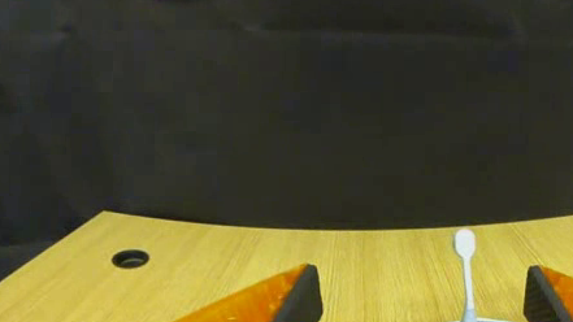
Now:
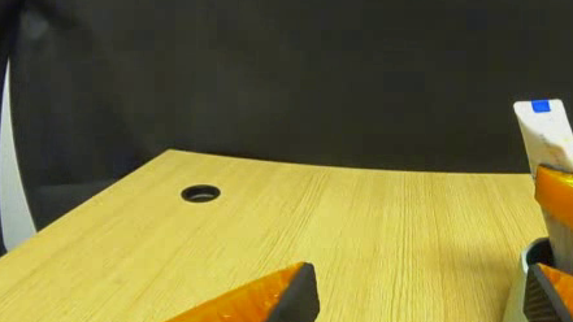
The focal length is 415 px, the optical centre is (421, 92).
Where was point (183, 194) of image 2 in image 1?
[114, 259]
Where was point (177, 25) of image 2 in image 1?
[94, 88]
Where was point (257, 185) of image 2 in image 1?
[186, 249]
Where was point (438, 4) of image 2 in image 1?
[350, 58]
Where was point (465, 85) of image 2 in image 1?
[389, 143]
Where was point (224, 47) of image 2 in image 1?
[140, 111]
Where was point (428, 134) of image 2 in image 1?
[353, 195]
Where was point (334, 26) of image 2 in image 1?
[245, 87]
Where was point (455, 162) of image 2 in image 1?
[386, 222]
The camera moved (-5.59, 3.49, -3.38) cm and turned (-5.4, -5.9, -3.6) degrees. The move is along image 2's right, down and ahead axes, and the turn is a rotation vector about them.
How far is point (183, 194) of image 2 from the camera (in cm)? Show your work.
In image 1: (114, 259)
Lens distortion: too large to triangulate
Depth by eye: about 50.6 cm
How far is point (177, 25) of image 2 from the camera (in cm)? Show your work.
In image 1: (94, 88)
Lens distortion: too large to triangulate
Depth by eye: about 56.2 cm
